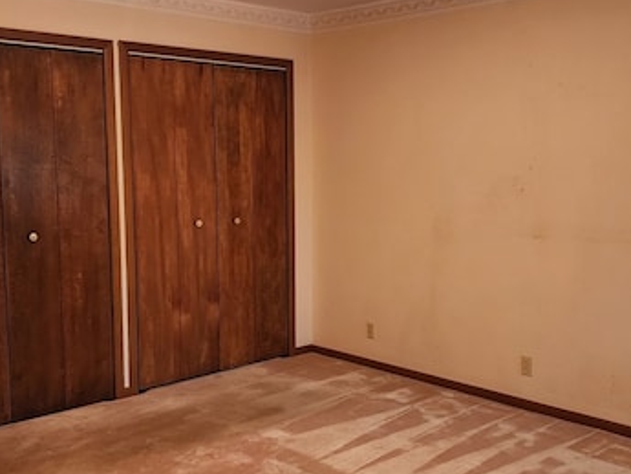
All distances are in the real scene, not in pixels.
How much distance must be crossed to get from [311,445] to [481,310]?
1282 millimetres

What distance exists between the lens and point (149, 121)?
415cm

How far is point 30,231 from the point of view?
3747 mm

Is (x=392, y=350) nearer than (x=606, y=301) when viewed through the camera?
No

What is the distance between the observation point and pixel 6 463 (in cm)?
327

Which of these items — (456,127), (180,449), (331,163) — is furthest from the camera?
(331,163)

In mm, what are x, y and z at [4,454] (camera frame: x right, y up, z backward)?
(-1417, -994, -3365)

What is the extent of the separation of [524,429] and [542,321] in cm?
57

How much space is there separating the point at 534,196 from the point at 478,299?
69 cm

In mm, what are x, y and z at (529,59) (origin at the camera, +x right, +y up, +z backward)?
(1105, 915, -3728)

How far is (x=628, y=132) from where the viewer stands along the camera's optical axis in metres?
3.38

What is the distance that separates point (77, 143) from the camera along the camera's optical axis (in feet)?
12.7

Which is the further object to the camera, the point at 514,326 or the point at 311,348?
the point at 311,348

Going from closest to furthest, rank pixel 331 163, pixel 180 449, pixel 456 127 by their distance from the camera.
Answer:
1. pixel 180 449
2. pixel 456 127
3. pixel 331 163

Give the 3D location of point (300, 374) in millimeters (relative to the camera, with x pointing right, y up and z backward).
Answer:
(-90, -863, -4584)

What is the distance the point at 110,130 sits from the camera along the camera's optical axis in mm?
3975

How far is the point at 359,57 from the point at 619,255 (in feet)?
6.74

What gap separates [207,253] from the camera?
453cm

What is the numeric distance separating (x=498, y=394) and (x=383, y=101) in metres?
1.88

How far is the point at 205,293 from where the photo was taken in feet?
14.9

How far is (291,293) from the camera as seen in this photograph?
5002 mm

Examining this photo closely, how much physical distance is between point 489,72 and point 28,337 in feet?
9.17

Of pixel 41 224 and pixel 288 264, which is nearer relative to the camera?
pixel 41 224
